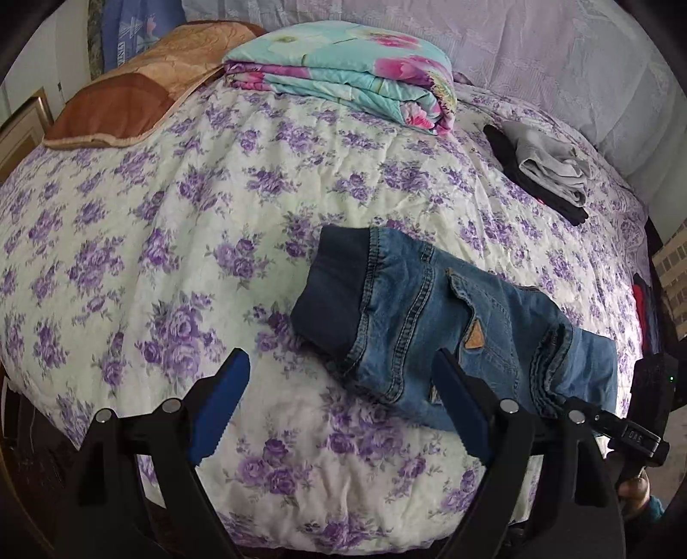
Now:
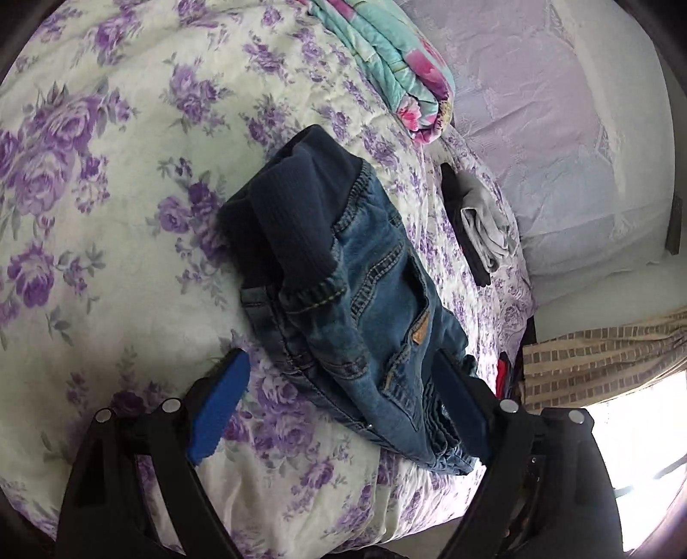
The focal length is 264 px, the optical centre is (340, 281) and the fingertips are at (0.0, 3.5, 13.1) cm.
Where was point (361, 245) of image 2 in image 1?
[391, 302]
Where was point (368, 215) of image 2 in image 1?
[386, 279]
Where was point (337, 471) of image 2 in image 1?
[430, 462]
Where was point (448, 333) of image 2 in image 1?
[533, 310]
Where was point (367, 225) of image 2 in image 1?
[388, 287]
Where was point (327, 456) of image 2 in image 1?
[418, 452]
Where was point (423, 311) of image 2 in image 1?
[470, 320]
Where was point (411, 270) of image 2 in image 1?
[452, 291]
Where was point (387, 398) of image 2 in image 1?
[439, 406]
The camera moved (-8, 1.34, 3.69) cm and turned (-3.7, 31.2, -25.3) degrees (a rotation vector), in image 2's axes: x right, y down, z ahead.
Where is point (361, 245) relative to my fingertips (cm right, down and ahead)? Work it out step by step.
Same point in image 1: (391, 302)
Lens distortion: small
Without the rotation = (391, 302) rotated by (3.7, -31.2, 25.3) degrees = (236, 273)
Shift in x = 236 - 361 = -125 px
Pixels from centre = 236 - 340 = -104 px
Depth = (focal length · move right - pixels from centre · move ahead) / shift = (264 · (-8) - (-104) · 3.69) / (-125) = (-2112 - (-383.76)) / (-125) = -1728.24 / (-125) = 13.8 cm
Right of the camera = (x - centre x) · depth / focal length = (361 - 340) · 13.8 / 264 = 1.1 cm
Down from the camera = (y - centre y) · depth / focal length = (245 - 281) · 13.8 / 264 = -1.9 cm
From the fingertips = (right, down, depth) - fingertips = (1.1, -1.9, 13.8) - (0.0, 3.5, 13.1) = (1.1, -5.4, 0.7) cm
Would closing now pinch that exact spot? no
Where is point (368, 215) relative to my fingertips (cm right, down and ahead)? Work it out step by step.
Same point in image 1: (386, 279)
Lens distortion: small
Without the rotation = (386, 279) rotated by (3.7, -31.2, 25.3) degrees = (242, 249)
Shift in x = 242 - 368 = -126 px
Pixels from centre = 242 - 340 = -98 px
Depth = (focal length · move right - pixels from centre · move ahead) / shift = (264 · (-8) - (-98) · 3.69) / (-126) = (-2112 - (-361.62)) / (-126) = -1750.38 / (-126) = 13.9 cm
Right of the camera = (x - centre x) · depth / focal length = (368 - 340) · 13.9 / 264 = 1.5 cm
Down from the camera = (y - centre y) · depth / focal length = (215 - 281) · 13.9 / 264 = -3.5 cm
From the fingertips = (right, down, depth) - fingertips = (1.5, -3.5, 13.9) - (0.0, 3.5, 13.1) = (1.5, -7.0, 0.8) cm
Would closing now pinch that exact spot? no
